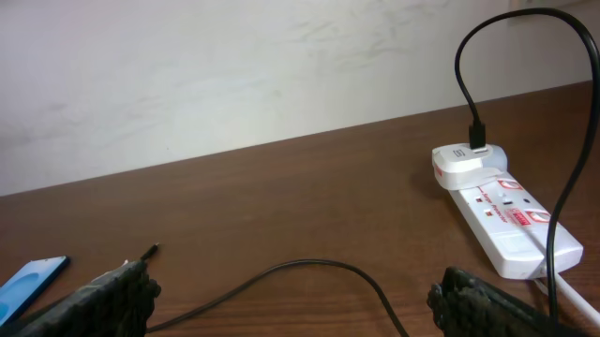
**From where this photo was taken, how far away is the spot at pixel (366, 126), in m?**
0.604 metres

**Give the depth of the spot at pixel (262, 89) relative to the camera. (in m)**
0.592 metres

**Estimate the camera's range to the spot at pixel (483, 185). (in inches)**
12.9 inches

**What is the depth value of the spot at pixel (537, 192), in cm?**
34.1 centimetres

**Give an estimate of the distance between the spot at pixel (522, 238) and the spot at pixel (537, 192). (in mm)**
115 millimetres

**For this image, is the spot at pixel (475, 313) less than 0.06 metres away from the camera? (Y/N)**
N

